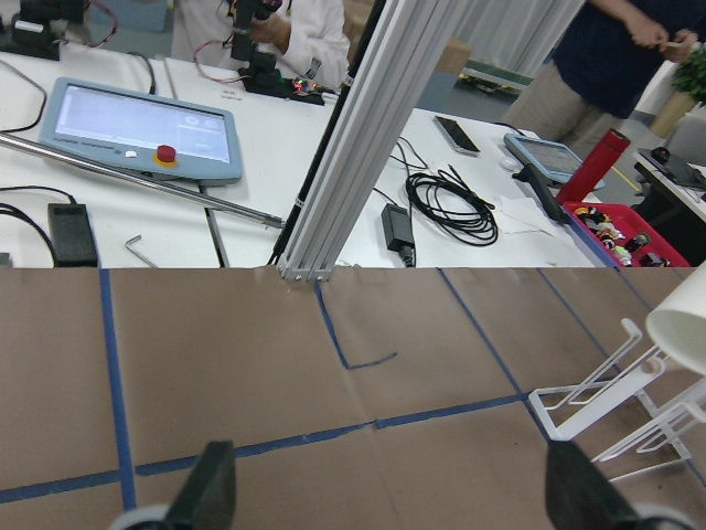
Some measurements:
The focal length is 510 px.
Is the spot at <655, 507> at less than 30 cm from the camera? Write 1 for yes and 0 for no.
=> 0
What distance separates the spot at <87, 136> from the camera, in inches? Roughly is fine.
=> Looks like 30 in.
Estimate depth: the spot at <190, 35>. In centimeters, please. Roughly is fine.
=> I'd estimate 124 cm.
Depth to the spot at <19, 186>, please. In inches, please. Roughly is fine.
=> Around 27 in.
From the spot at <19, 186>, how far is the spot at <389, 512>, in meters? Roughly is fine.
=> Around 0.62 m.
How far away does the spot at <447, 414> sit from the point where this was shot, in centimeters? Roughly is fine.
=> I'd say 62 cm.
